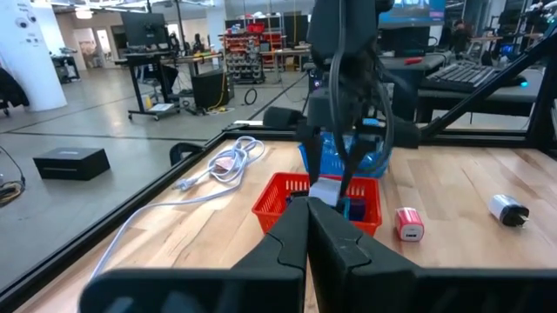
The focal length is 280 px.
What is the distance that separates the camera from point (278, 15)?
4.83 metres

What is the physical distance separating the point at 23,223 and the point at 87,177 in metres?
0.67

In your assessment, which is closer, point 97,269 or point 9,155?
point 97,269

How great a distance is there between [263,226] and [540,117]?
2.064 ft

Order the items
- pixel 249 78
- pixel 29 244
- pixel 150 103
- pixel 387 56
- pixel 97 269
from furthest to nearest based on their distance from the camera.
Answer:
pixel 249 78 > pixel 150 103 > pixel 29 244 > pixel 387 56 > pixel 97 269

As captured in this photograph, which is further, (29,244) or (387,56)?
(29,244)

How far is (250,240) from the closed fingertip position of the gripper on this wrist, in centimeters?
29.4

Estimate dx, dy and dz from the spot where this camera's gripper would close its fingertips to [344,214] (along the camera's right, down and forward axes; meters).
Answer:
(0.070, 0.051, 0.248)

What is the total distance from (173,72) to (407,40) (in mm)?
3909

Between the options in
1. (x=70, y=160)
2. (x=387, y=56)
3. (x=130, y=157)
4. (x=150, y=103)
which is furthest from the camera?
(x=150, y=103)

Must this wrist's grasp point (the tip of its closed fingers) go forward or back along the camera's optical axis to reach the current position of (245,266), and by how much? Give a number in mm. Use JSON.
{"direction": "back", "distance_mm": 53}

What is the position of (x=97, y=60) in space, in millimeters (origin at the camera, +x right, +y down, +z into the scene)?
(-3500, -1880, 5310)

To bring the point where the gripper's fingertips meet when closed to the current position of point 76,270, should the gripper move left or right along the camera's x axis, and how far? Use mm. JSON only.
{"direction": "left", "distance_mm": 266}

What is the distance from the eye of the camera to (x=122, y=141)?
3.52m

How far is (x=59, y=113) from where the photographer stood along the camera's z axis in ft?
16.29

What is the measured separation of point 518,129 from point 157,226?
79.6 centimetres

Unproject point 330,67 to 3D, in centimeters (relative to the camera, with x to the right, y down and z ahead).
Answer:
(5.0, -9.3, 28.4)

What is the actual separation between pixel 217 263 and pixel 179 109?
15.150 feet

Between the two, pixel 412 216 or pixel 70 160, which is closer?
pixel 412 216

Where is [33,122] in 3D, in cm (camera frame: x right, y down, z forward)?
(-390.4, -58.4, 439.8)

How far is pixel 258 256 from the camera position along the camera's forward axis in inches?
2.44

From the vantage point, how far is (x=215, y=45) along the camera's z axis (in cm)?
494.0

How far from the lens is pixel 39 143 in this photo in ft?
11.91

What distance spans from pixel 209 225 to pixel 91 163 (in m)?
2.81

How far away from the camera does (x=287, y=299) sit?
3.5cm

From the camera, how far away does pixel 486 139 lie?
24.58 inches

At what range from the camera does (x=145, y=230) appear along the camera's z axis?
416mm
